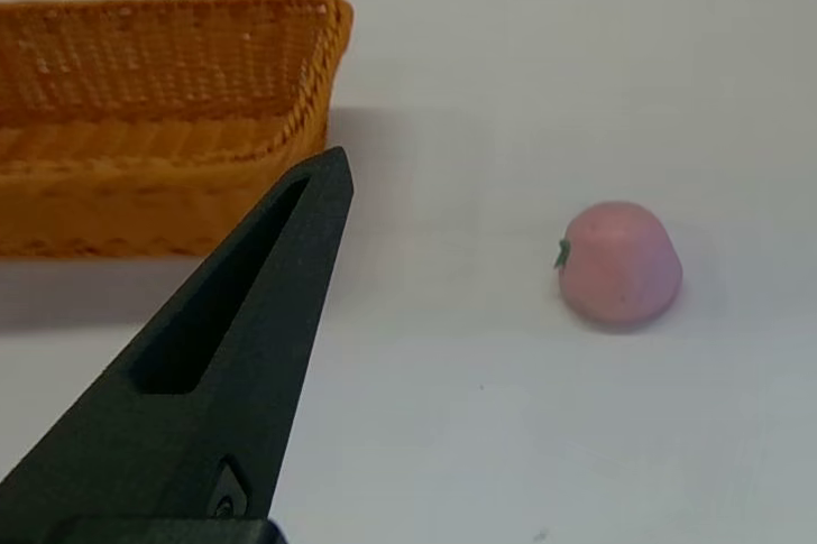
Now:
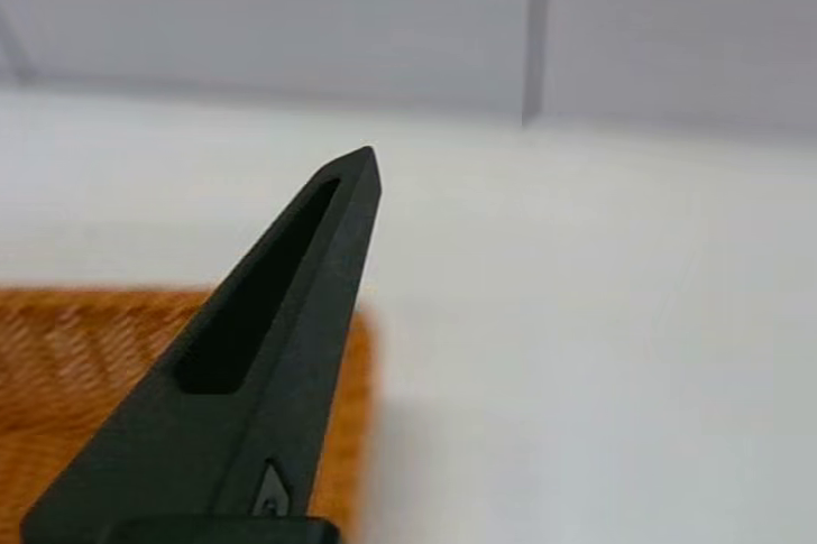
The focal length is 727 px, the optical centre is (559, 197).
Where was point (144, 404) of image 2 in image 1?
on the gripper
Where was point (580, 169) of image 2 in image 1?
out of view
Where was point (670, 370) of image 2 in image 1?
[585, 78]
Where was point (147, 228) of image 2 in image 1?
hidden
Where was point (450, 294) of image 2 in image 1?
[416, 50]
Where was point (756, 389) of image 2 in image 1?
[653, 84]
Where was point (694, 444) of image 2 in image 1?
[598, 111]
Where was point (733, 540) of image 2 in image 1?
[621, 152]
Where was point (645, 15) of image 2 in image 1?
out of view
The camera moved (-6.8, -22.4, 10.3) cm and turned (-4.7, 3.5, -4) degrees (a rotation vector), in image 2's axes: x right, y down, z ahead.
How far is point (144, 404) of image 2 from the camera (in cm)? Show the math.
Same point in image 1: it moves with the camera, so can't triangulate
Depth by eye ≈ 7.6 cm
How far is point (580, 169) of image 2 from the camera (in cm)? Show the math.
Same point in image 1: out of view, so can't triangulate
Depth by eye ≈ 52.3 cm
